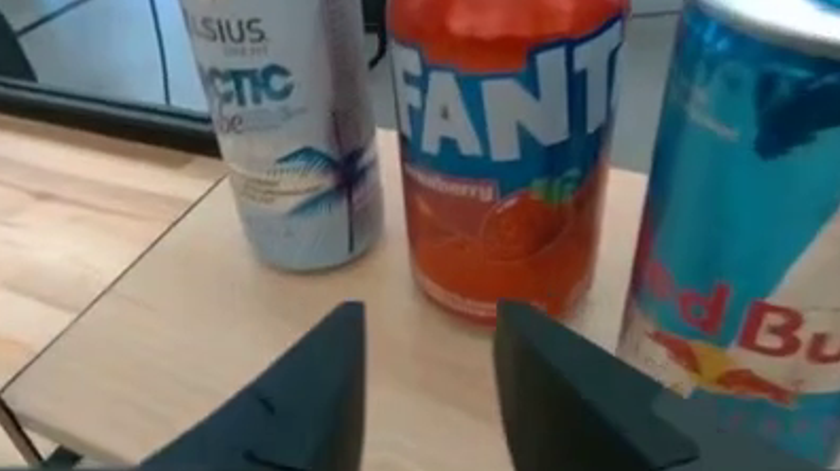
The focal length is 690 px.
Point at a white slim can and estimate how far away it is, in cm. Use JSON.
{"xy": [276, 56], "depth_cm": 20.8}
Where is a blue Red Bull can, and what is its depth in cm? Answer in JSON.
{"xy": [821, 185], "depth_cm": 10.8}
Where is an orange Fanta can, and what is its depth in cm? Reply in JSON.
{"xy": [505, 98], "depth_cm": 17.5}
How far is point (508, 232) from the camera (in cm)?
20.4
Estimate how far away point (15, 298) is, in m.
0.34
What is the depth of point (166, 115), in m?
0.44
